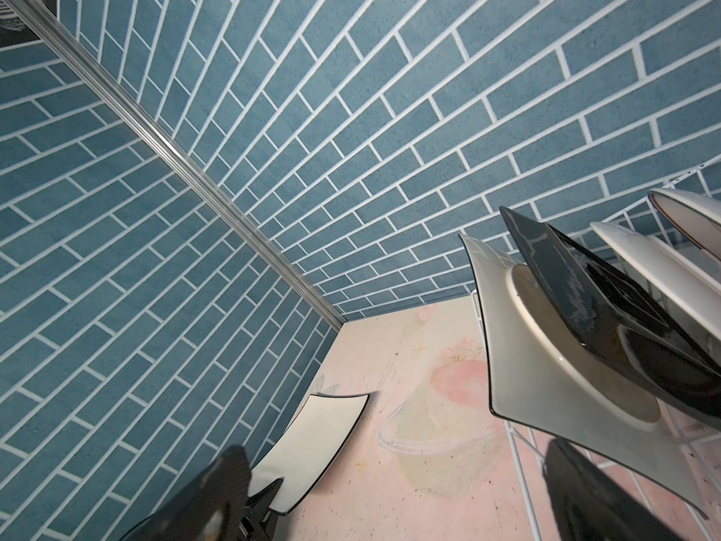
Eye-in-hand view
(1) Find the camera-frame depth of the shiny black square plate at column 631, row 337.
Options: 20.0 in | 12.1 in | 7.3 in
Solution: 7.3 in
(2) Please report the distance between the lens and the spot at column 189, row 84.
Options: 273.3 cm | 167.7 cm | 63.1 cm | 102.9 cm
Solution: 63.1 cm
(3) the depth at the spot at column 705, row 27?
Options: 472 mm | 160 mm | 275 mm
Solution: 275 mm
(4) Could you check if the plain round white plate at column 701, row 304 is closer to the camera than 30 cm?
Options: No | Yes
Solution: Yes
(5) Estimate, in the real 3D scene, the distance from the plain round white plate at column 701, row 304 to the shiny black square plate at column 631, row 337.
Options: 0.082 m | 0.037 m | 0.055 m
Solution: 0.055 m
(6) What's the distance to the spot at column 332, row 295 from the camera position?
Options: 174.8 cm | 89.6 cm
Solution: 89.6 cm
